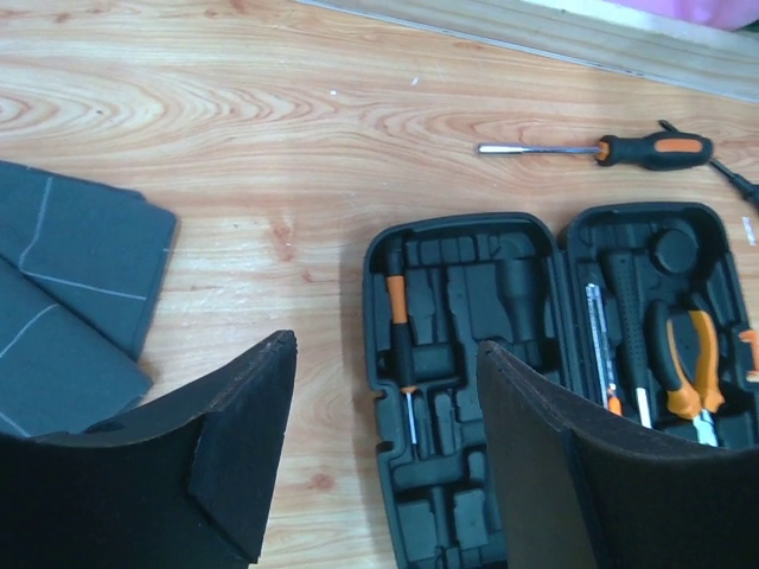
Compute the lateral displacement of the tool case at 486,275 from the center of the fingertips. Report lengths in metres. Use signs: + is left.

-0.070

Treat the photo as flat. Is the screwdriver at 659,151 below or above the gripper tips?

Above.

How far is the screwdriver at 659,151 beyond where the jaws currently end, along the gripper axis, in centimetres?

23.9

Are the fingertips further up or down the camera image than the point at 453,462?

Up.

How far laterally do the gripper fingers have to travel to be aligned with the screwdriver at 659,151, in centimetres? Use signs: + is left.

-21.1

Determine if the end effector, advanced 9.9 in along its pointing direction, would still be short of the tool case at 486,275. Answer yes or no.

No.

